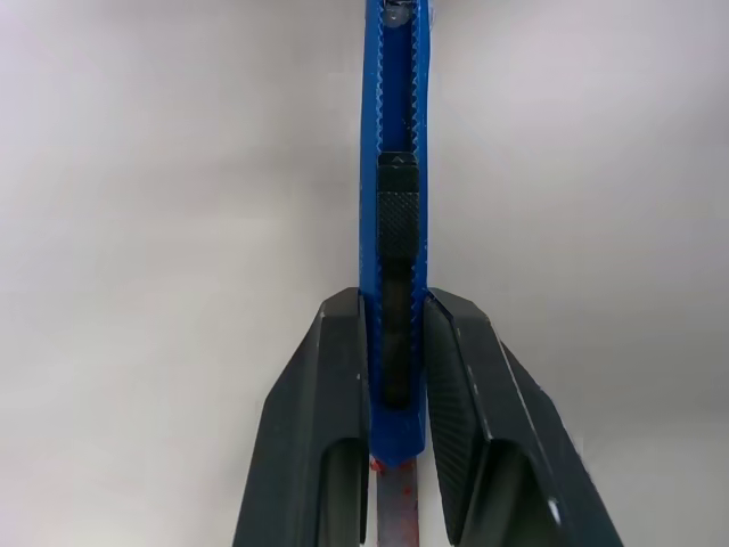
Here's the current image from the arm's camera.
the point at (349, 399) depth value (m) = 0.06
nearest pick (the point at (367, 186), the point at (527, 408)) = point at (527, 408)
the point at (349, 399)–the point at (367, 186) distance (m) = 0.05
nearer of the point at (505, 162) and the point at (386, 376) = point at (386, 376)
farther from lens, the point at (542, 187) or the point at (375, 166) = point at (542, 187)
